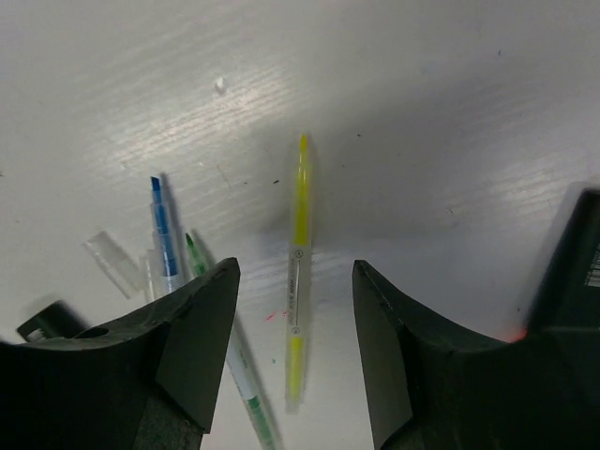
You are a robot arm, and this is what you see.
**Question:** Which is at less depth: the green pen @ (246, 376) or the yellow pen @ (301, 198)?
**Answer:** yellow pen

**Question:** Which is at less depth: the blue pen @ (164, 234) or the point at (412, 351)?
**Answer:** point at (412, 351)

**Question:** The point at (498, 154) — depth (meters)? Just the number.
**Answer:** 0.146

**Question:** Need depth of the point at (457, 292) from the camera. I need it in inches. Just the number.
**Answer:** 6.7

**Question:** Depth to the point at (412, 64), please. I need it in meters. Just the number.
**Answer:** 0.137

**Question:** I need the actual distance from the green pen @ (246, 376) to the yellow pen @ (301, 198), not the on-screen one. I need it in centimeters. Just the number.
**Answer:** 10.1

